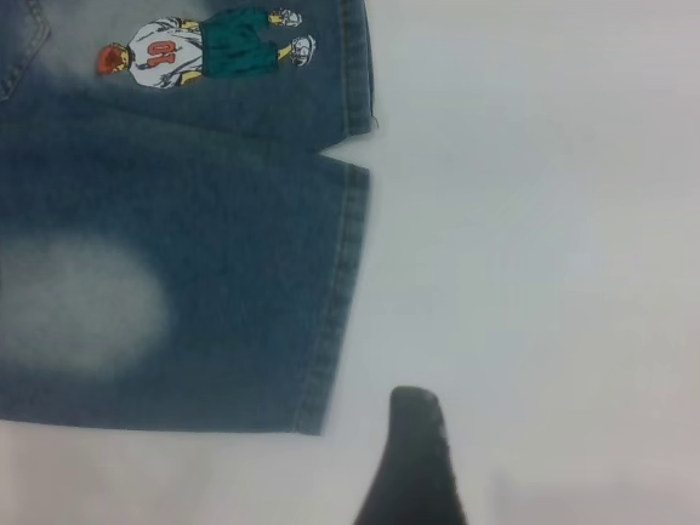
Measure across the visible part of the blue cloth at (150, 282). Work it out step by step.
True size ≈ 22.0 cm
Endpoints: (146, 429), (156, 121)
Apparent size = √((156 - 146)² + (429 - 121)²) = 308 px
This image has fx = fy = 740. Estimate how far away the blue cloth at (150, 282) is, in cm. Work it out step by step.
Depth = focal length × true size / apparent size = 740 × 22.0 / 308 = 52.9 cm
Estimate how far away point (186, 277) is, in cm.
51.2
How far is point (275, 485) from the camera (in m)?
0.466
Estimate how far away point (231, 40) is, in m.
0.568
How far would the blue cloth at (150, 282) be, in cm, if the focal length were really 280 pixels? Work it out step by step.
Depth = focal length × true size / apparent size = 280 × 22.0 / 308 = 20.0 cm
